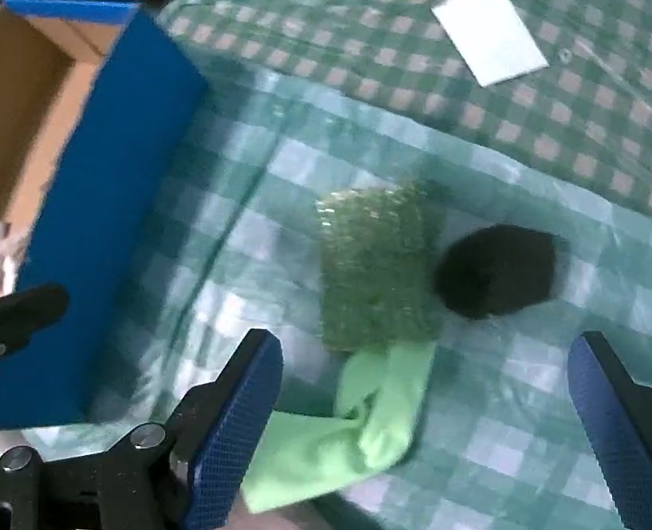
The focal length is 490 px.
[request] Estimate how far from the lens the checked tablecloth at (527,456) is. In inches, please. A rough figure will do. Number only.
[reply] 11
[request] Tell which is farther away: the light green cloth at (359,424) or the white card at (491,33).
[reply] white card
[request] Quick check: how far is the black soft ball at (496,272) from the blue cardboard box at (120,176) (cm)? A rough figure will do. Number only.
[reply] 26
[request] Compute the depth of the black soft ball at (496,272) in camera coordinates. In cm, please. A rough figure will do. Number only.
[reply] 25
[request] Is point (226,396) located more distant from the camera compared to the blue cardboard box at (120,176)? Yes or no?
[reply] No.
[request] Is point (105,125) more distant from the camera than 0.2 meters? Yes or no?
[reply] Yes.
